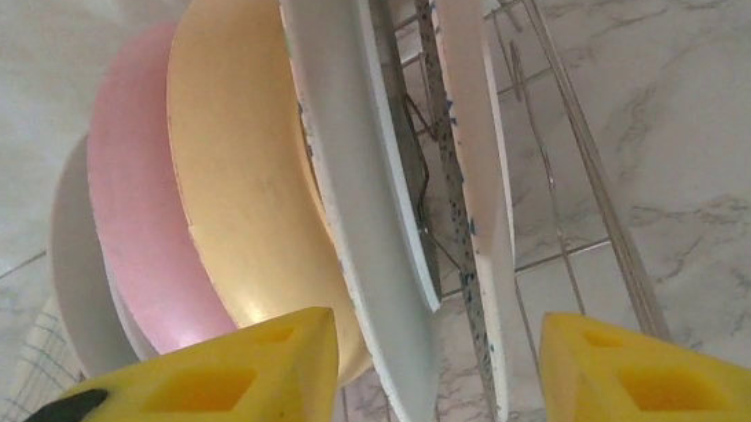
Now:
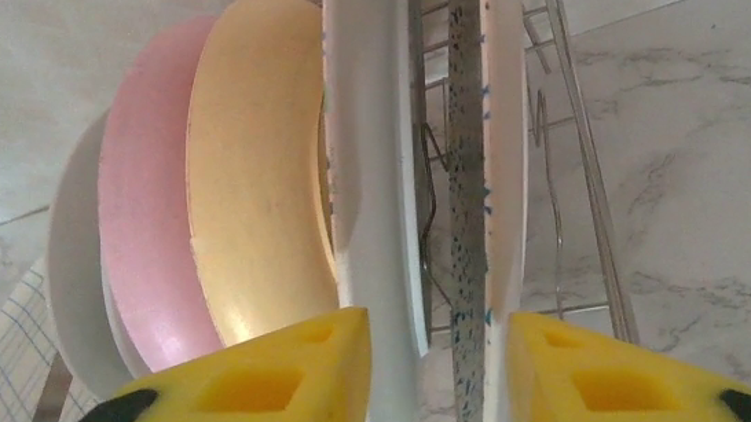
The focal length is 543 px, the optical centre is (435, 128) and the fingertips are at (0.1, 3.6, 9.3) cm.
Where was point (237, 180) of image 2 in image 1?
[224, 165]
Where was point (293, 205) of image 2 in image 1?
[284, 180]
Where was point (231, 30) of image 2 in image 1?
[196, 23]
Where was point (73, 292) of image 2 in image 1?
[84, 309]
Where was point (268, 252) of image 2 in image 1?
[267, 229]
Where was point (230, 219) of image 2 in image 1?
[224, 202]
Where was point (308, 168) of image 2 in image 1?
[294, 144]
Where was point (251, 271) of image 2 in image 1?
[253, 250]
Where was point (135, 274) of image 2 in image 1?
[140, 272]
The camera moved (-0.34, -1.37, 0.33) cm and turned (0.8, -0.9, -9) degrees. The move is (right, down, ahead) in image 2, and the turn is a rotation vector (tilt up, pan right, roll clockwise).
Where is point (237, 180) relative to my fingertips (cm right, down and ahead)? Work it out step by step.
In image 1: (224, 165)
Lens distortion: small
With the camera's turn undone = (224, 165) rotated by (-0.8, 0.9, 9) degrees = (230, 140)
Shift in y = 140 - 180 = -40 px
Pixels from centre = 140 - 128 = 12 px
Depth = (focal length * move down - pixels from centre * move ahead) / shift = (543 * (-1.37) - 12 * 0.33) / (-40) = (-743.91 - 3.96) / (-40) = -747.87 / (-40) = 18.7 cm
Right of the camera = (x - centre x) * depth / focal length = (237 - 435) * 18.7 / 543 = -6.8 cm
Down from the camera = (y - centre y) * depth / focal length = (180 - 128) * 18.7 / 543 = 1.8 cm
Offset = (right, down, depth) - fingertips = (-6.8, 1.8, 18.7) - (0.1, 3.6, 9.3) = (-6.9, -1.8, 9.4) cm
Is that point where the fingertips would close? no
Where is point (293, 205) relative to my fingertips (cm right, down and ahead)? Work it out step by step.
In image 1: (284, 180)
Lens distortion: small
With the camera's turn undone = (284, 180) rotated by (-0.8, 0.9, 9) degrees = (286, 164)
Shift in y = 164 - 205 = -41 px
Pixels from centre = 164 - 128 = 36 px
Depth = (focal length * move down - pixels from centre * move ahead) / shift = (543 * (-1.37) - 36 * 0.33) / (-41) = (-743.91 - 11.88) / (-41) = -755.79 / (-41) = 18.4 cm
Right of the camera = (x - centre x) * depth / focal length = (293 - 435) * 18.4 / 543 = -4.8 cm
Down from the camera = (y - centre y) * depth / focal length = (205 - 128) * 18.4 / 543 = 2.6 cm
Offset = (right, down, depth) - fingertips = (-4.8, 2.6, 18.4) - (0.1, 3.6, 9.3) = (-4.9, -1.0, 9.1) cm
Is that point where the fingertips would close? no
